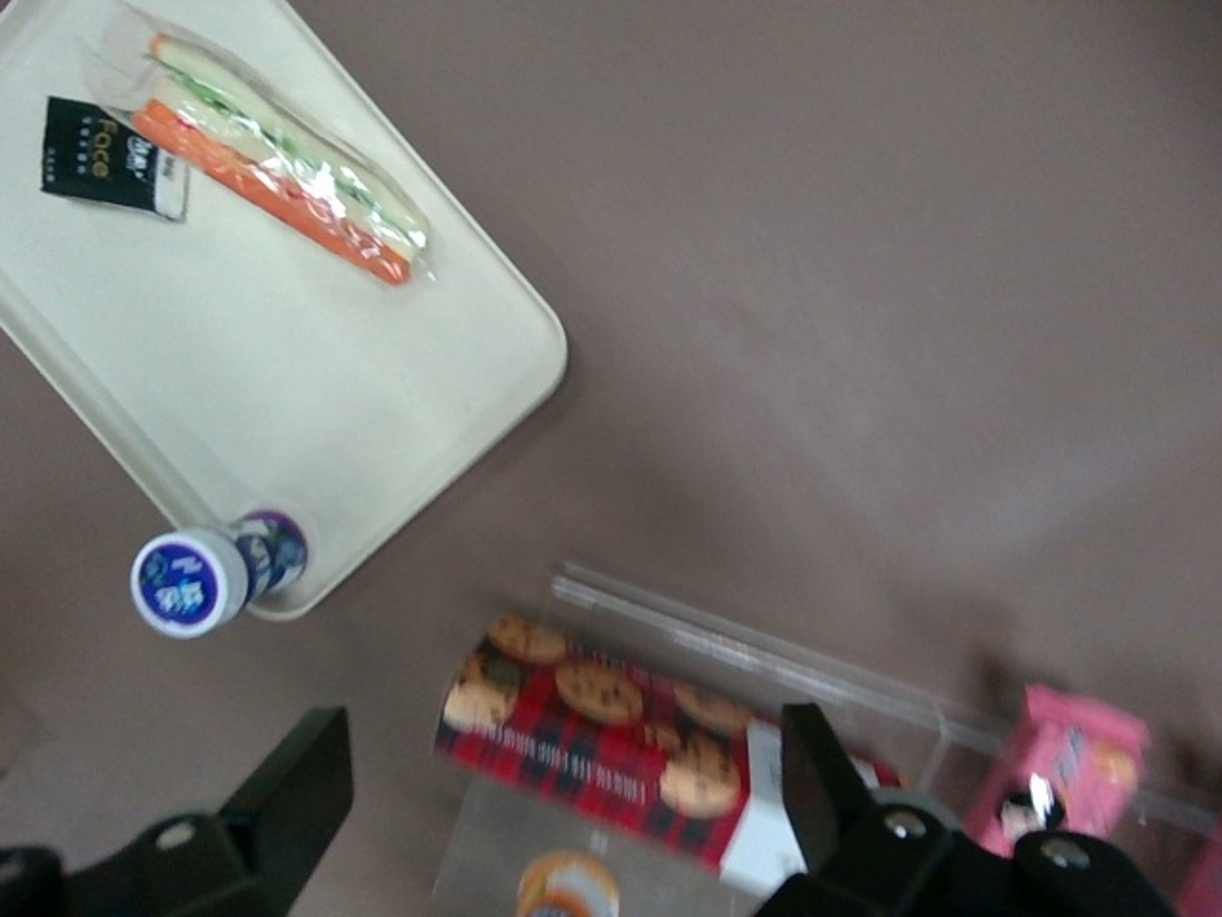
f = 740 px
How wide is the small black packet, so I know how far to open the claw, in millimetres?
44
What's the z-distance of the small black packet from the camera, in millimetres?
415
